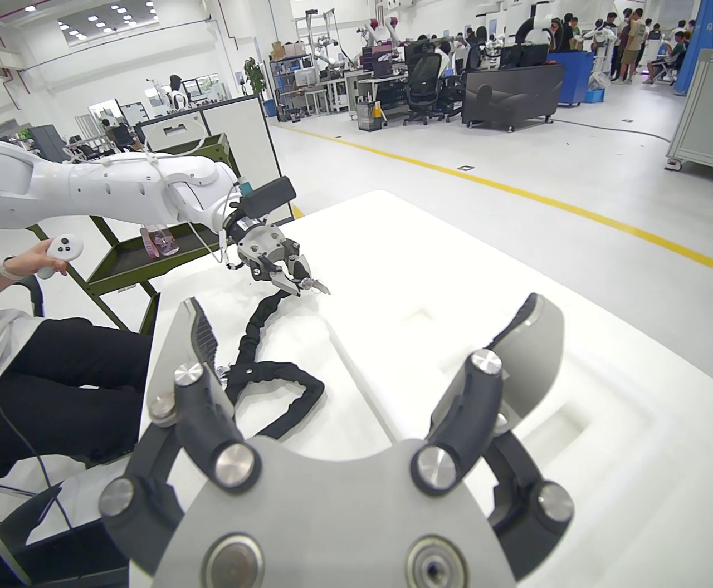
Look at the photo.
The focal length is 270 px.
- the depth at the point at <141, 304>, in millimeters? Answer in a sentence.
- Along the camera's viewing axis, the point at <141, 304> is 1555 mm out.
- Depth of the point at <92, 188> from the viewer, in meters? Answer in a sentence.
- The point at <92, 188> lies at roughly 0.353 m from the camera.
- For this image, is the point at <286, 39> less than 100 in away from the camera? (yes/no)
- No
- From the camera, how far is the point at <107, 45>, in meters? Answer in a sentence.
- From the viewpoint of this photo, the point at <107, 45> is 4.242 m away.
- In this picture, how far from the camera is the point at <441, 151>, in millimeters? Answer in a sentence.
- The estimated depth of the point at <441, 151> from the camera is 2761 mm.
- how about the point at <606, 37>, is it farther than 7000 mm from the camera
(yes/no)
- No
